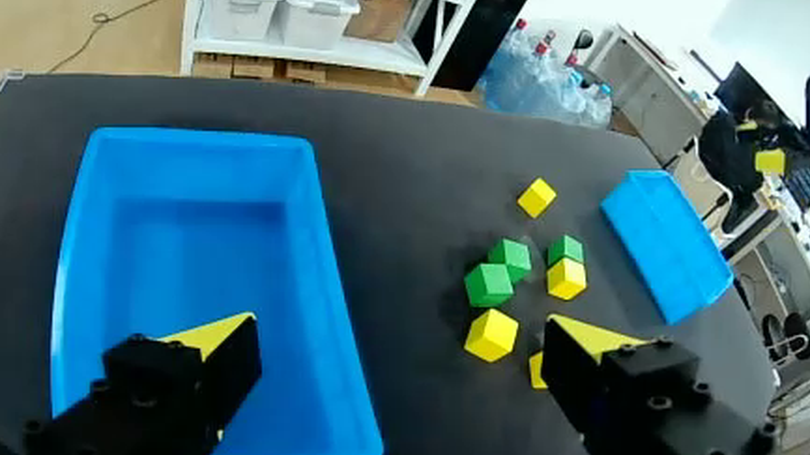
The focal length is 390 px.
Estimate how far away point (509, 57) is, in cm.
193.4
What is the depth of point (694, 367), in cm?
6.2
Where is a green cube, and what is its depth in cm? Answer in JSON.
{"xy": [487, 285], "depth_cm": 32.8}
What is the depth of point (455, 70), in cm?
201.4
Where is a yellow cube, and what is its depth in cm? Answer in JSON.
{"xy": [491, 332], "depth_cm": 29.5}
